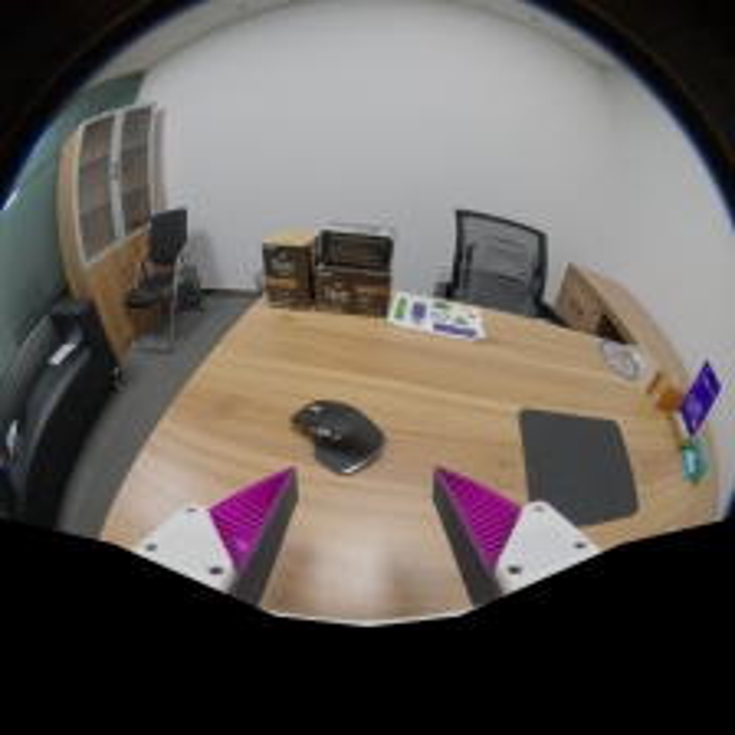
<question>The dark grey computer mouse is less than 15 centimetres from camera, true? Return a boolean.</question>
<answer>False</answer>
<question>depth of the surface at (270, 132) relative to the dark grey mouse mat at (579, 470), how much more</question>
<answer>Estimated 90.5 centimetres.</answer>
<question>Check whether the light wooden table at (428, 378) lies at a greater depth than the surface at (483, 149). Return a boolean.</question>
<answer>False</answer>
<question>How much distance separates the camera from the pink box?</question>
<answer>This image doesn't seem to have a pink box in it.</answer>
